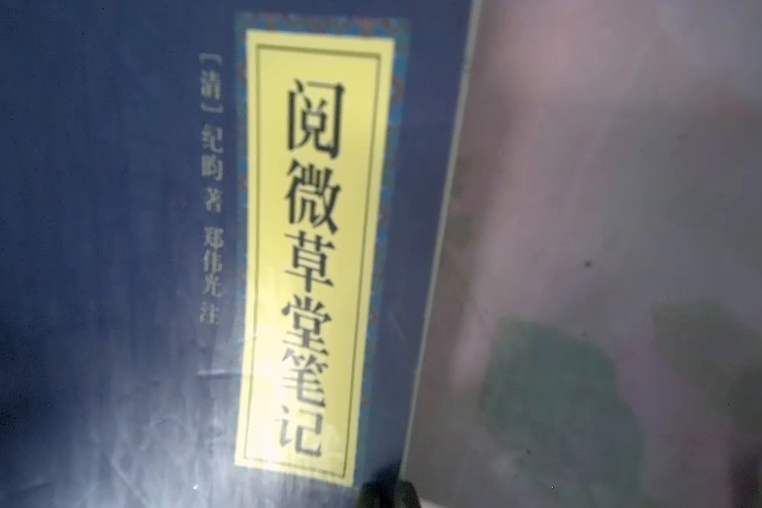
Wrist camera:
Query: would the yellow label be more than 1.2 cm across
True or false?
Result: True.
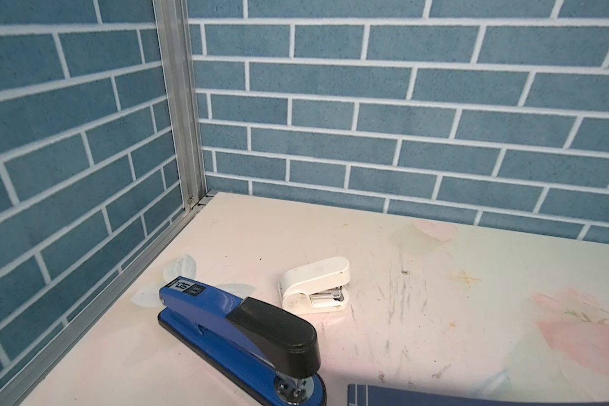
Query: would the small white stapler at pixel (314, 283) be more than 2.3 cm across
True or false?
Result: True.
